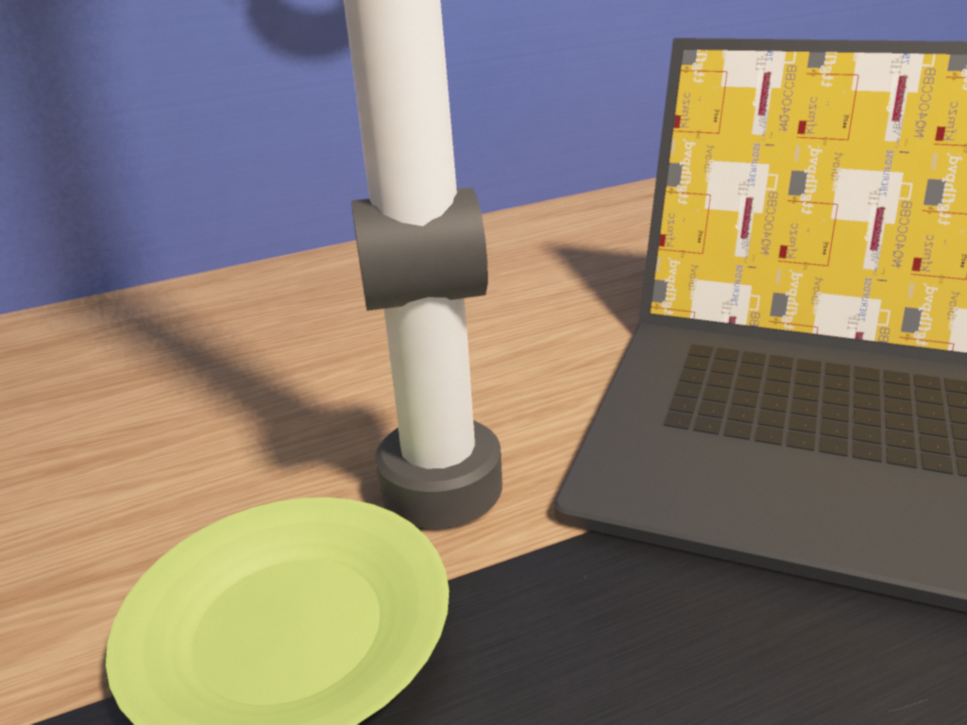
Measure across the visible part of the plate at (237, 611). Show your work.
Real size ≈ 16.5 cm
Endpoints: (119, 611), (447, 611)
Size in pixels = 447 - 119 = 328 px
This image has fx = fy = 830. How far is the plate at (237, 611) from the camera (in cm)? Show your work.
Distance = focal length · real size / size in pixels = 830 · 16.5 / 328 = 41.8 cm
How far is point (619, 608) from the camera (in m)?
0.425
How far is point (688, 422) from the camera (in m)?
0.540
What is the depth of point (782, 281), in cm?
62.0
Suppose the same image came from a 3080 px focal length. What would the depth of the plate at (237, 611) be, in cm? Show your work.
Distance = focal length · real size / size in pixels = 3080 · 16.5 / 328 = 154.9 cm
